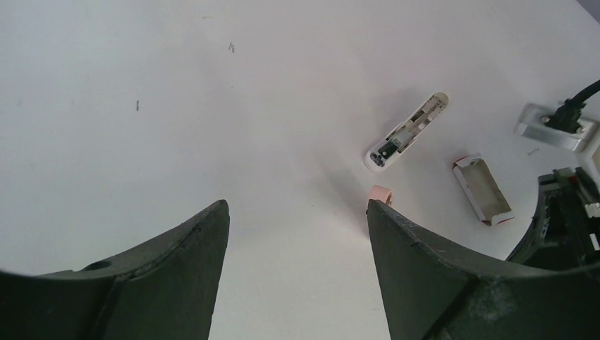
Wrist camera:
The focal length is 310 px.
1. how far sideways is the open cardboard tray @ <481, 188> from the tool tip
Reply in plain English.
That's 0.208m to the right.
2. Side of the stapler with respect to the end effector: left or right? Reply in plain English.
The answer is right.
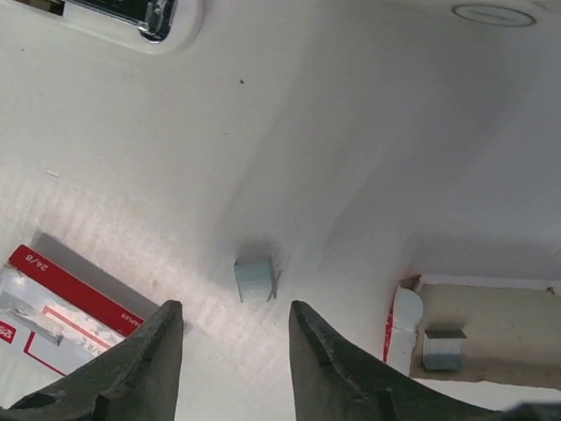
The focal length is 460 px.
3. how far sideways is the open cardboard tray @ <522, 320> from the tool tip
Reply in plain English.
That's 0.101m to the right.
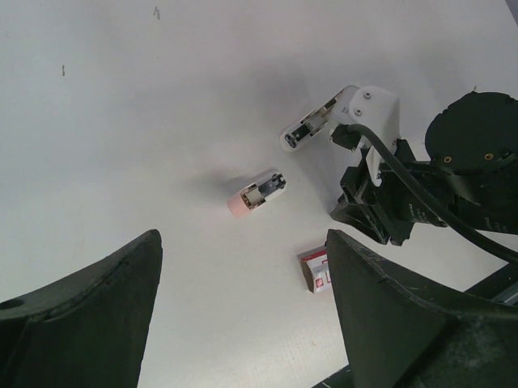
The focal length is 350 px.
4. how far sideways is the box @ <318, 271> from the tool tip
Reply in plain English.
That's 0.080m to the right.
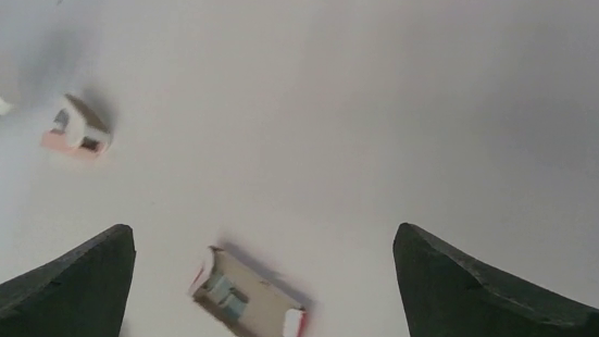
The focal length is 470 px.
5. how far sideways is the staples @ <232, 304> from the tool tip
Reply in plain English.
That's 0.021m to the left.
